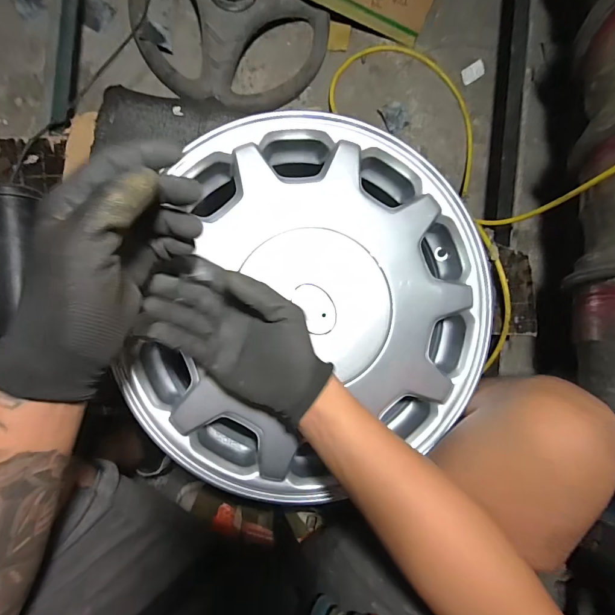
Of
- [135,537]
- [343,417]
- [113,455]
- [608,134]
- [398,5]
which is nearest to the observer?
[343,417]

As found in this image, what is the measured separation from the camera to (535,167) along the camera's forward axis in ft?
3.08

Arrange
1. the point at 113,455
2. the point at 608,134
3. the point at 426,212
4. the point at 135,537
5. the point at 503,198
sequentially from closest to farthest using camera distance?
the point at 135,537
the point at 426,212
the point at 113,455
the point at 608,134
the point at 503,198

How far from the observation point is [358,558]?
397mm

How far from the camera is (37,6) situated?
77.0cm

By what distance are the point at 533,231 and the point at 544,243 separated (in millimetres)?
40

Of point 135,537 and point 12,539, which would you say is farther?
point 135,537

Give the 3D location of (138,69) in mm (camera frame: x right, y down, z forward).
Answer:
(-348, -489, 777)

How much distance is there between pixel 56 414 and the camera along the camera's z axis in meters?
0.22

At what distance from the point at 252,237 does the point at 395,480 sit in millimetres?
269

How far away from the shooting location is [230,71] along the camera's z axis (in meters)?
0.78

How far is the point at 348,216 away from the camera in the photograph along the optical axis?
1.369ft

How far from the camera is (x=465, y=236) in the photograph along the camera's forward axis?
1.470 feet

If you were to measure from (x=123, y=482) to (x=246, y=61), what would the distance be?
0.85m

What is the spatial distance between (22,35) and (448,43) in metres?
0.92

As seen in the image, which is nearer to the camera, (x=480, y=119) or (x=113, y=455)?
(x=113, y=455)

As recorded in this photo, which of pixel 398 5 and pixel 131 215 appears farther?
pixel 398 5

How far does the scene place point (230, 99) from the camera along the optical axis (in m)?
0.79

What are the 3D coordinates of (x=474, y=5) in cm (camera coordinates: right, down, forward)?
(41.0, -74.3, 94.9)

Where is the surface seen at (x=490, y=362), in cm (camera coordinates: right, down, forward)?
(34.1, 10.4, 70.1)

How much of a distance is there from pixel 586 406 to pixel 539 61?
98.8 centimetres

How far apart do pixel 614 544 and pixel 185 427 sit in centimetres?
56.8

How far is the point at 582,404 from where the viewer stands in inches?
12.12
